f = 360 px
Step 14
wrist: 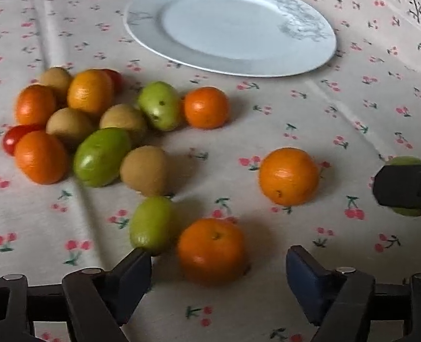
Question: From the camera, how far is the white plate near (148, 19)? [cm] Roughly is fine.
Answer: ~31 centimeters

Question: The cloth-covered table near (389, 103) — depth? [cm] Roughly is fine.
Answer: ~27 centimeters

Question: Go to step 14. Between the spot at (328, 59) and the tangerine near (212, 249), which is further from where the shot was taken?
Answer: the spot at (328, 59)

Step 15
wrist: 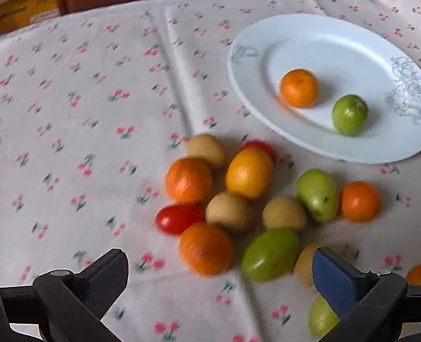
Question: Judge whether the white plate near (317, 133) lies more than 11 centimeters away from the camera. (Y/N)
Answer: Y

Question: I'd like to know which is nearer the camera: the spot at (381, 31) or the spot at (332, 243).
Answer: the spot at (332, 243)

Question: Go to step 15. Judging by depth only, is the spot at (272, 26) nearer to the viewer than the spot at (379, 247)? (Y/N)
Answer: N

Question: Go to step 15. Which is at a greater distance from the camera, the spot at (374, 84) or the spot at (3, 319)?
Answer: the spot at (374, 84)

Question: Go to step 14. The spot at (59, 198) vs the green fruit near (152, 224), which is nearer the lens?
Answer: the green fruit near (152, 224)

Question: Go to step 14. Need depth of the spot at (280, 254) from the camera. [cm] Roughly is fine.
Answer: ~18 centimeters

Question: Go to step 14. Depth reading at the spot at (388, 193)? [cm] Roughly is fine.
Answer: ~14 centimeters

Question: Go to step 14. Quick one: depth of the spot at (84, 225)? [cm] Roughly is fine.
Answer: ~18 centimeters

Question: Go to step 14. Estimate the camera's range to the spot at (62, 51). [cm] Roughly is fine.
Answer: ~29 centimeters

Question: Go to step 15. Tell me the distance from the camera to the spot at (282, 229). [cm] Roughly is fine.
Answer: ~20 centimeters

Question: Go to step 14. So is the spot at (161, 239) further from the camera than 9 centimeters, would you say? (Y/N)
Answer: Y

